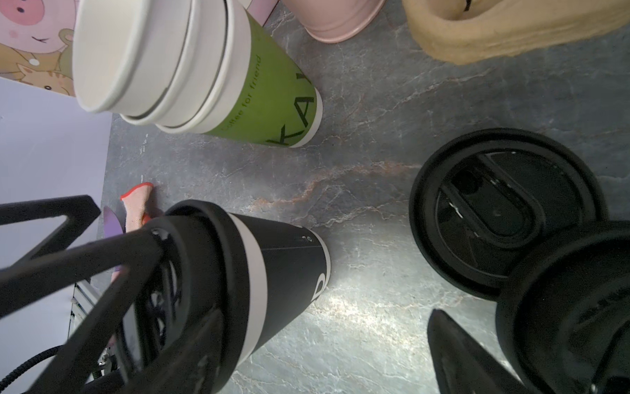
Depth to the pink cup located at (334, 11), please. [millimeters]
roughly 175 mm
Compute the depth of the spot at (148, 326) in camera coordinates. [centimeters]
roughly 9.2 cm
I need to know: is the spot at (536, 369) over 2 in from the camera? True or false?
true
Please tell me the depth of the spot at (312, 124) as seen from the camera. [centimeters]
roughly 20.4 cm
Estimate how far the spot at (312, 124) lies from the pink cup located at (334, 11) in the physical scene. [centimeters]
roughly 7.9 cm
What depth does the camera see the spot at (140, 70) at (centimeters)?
roughly 9.8 cm
